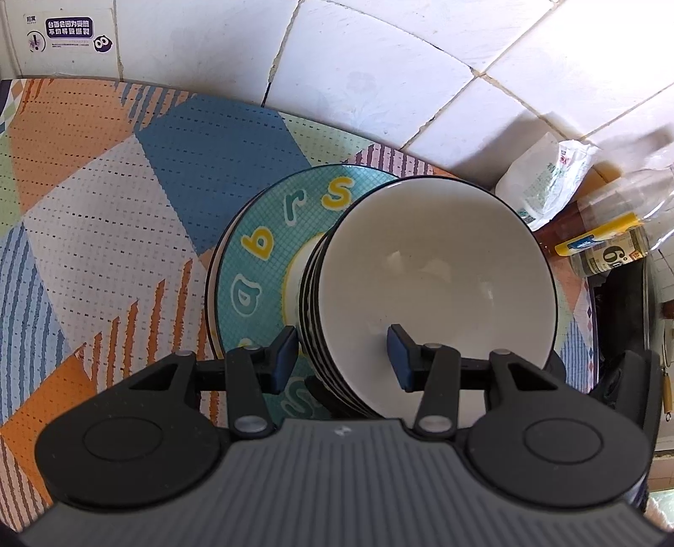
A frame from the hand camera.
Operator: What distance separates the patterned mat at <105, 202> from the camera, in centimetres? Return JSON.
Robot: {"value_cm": 18.7}
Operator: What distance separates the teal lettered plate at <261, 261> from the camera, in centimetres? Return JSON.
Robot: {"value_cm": 19.6}
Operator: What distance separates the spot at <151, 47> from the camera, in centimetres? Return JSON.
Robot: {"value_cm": 18.5}
